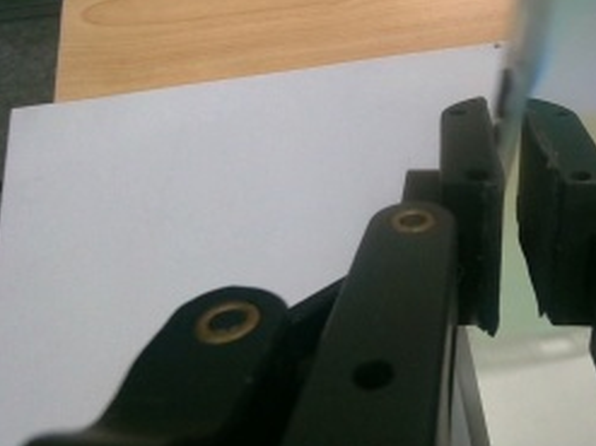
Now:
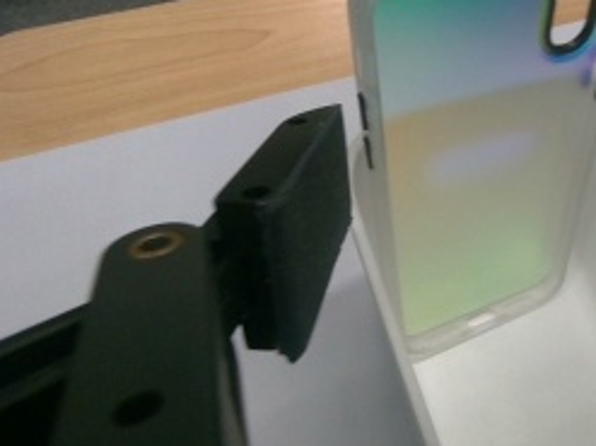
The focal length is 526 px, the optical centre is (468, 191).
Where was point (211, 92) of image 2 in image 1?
[296, 48]
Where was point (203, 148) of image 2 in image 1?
[281, 110]
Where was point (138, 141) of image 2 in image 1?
[215, 94]
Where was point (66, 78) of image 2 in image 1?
[154, 16]
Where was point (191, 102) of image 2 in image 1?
[275, 56]
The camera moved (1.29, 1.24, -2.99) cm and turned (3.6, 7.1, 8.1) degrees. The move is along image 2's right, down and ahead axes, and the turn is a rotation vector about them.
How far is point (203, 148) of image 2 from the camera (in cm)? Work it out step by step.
Same point in image 1: (281, 110)
Lens distortion: small
With the camera's turn undone = (281, 110) rotated by (-3.6, -7.1, -8.1) degrees = (198, 173)
Shift in y = 173 - 148 = 25 px
Pixels from centre = 173 - 191 = -18 px
Depth = (focal length * move down - pixels from centre * move ahead) / shift = (526 * 1.24 - (-18) * (-2.99)) / 25 = (652.24 - 53.82) / 25 = 598.42 / 25 = 23.9 cm
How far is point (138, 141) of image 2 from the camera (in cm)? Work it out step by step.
Same point in image 1: (215, 94)
Lens distortion: small
With the camera's turn undone = (215, 94) rotated by (-3.6, -7.1, -8.1) degrees = (122, 166)
Shift in y = 166 - 141 = 25 px
Pixels from centre = 166 - 191 = -25 px
Depth = (focal length * move down - pixels from centre * move ahead) / shift = (526 * 1.24 - (-25) * (-2.99)) / 25 = (652.24 - 74.75) / 25 = 577.49 / 25 = 23.1 cm
